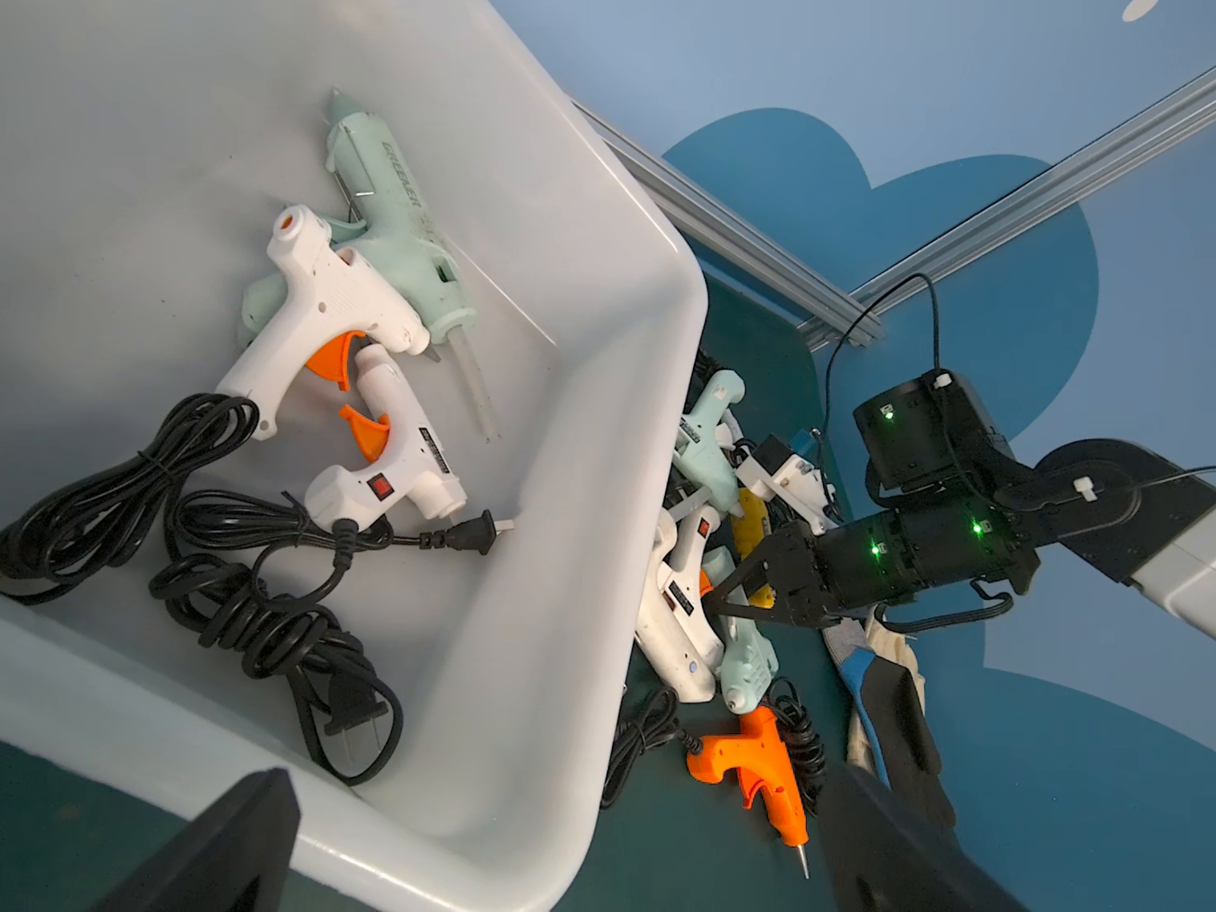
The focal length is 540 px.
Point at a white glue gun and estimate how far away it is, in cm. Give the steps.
Pixel: (342, 298)
Edges: (216, 389), (371, 266)
Span in pixels = sqrt((371 - 216)**2 + (389 - 266)**2) = 198 px
True span ~ 9.3 cm
Depth = focal length * true span / span in pixels = 540 * 9.3 / 198 = 25.4 cm
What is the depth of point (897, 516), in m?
0.349
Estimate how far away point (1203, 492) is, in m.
0.257
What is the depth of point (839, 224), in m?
0.641
